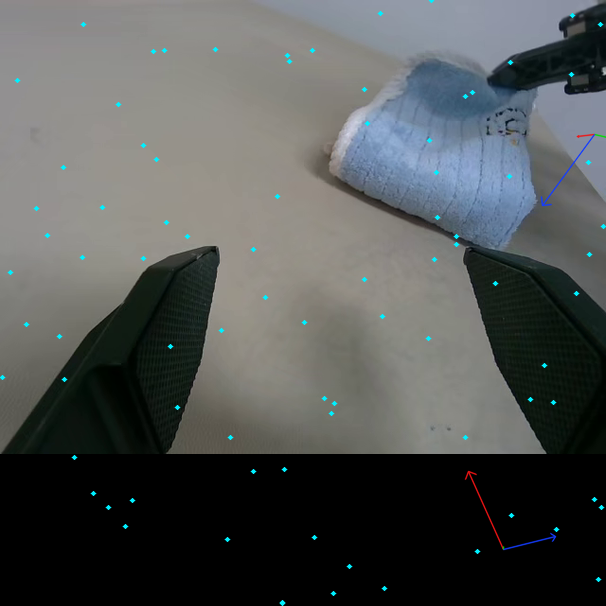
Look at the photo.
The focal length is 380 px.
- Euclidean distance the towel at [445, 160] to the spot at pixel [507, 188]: 3.7 centimetres
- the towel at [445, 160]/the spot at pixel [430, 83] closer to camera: The towel at [445, 160]
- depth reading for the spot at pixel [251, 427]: 10.7 centimetres
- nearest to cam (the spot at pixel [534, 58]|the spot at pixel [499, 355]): The spot at pixel [499, 355]
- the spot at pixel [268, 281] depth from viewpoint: 15.3 centimetres
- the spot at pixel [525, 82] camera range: 26.0 centimetres
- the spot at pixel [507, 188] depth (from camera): 20.5 centimetres
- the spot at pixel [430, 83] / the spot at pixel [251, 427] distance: 25.3 centimetres
